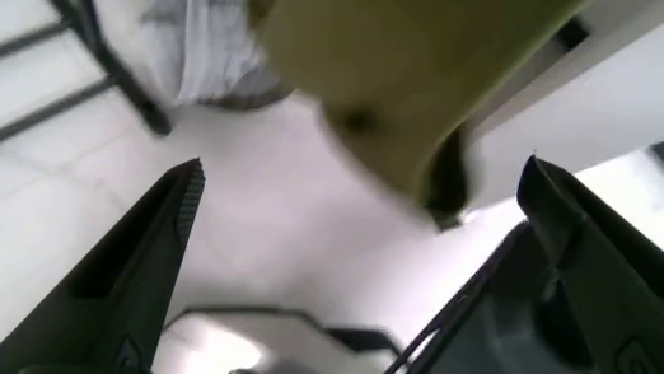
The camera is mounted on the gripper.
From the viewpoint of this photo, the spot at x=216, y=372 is 48.7 cm away.
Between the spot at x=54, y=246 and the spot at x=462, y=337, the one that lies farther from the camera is the spot at x=54, y=246.
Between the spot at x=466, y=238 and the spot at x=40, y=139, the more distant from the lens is the spot at x=466, y=238.
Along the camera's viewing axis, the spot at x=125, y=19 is 83.3 cm out.
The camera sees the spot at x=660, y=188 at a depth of 115.5 cm.
